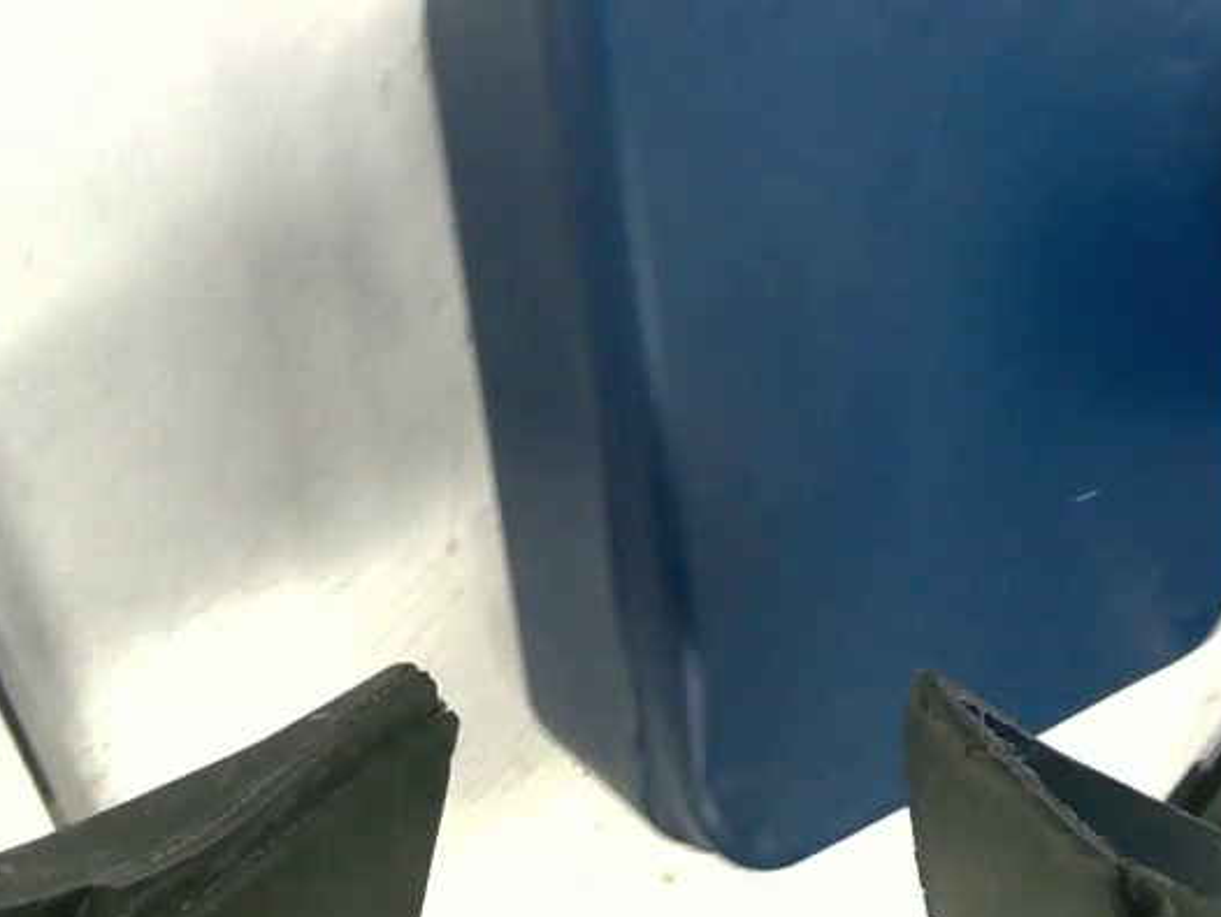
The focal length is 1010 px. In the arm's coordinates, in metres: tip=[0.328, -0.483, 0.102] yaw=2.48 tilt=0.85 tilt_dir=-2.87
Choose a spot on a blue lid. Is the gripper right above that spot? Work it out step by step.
Blue lid: pixel (860, 233)
Where the gripper would land: (456, 566)
Error right in the picture: about 0.053 m
Error up in the picture: about 0.068 m
Picture right, in the arm's axes = (cos(yaw), sin(yaw)) = (cos(2.48), sin(2.48)) = (-0.789, 0.614)
Picture up, in the arm's axes = (-sin(yaw), cos(yaw)) = (-0.614, -0.789)
Move = error right * picture right + error up * picture up = 0.053 * (-0.789, 0.614) + 0.068 * (-0.614, -0.789) = (-0.084, -0.021) m
New position = tip + move = (0.328, -0.483) + (-0.084, -0.021) = (0.244, -0.504) m
Distance to move = sqrt((-0.084)^2 + (-0.021)^2) = 0.087 m
Lined up (within 0.02 m)? 0.087 >= 0.02, so no
